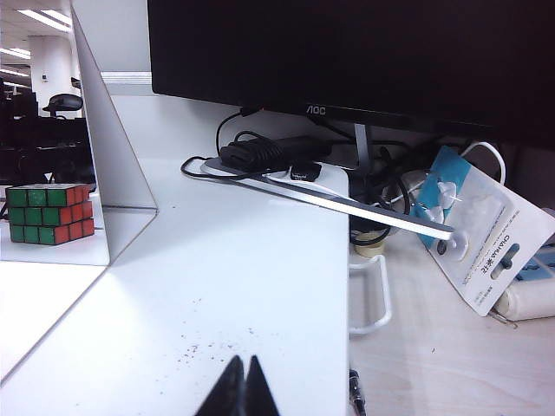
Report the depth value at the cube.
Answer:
0.363 meters
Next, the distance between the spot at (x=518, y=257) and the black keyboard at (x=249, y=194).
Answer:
No black keyboard in view, so I can't say.
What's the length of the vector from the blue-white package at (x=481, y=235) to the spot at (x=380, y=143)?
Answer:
0.217 meters
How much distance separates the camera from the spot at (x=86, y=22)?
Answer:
0.618 meters
